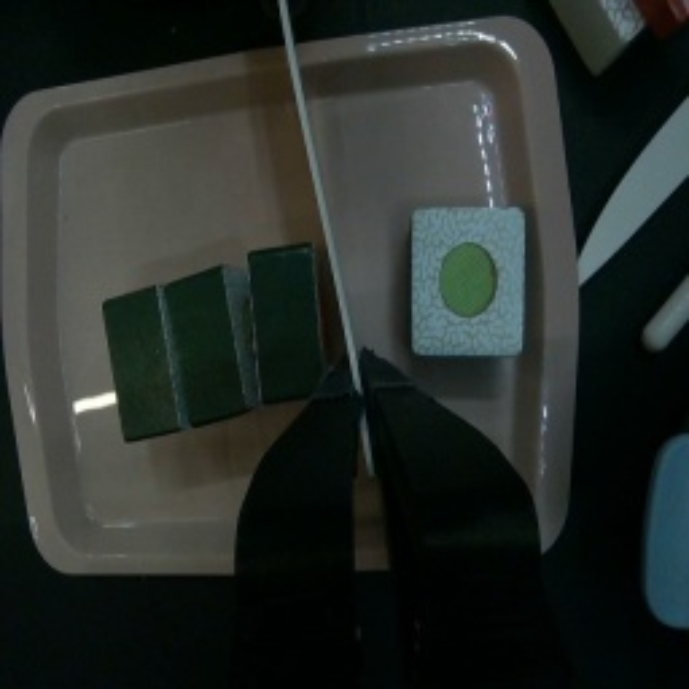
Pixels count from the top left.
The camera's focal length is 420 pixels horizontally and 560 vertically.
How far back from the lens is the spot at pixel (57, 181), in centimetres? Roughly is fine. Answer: 18cm.
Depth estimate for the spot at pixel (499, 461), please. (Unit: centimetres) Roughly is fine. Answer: 8cm.
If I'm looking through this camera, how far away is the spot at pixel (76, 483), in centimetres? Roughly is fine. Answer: 18cm.
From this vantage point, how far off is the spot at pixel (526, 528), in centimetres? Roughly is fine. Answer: 7cm.
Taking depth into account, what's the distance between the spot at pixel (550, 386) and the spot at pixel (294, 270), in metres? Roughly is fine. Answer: 0.10m.
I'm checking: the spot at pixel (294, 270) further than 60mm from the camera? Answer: Yes.
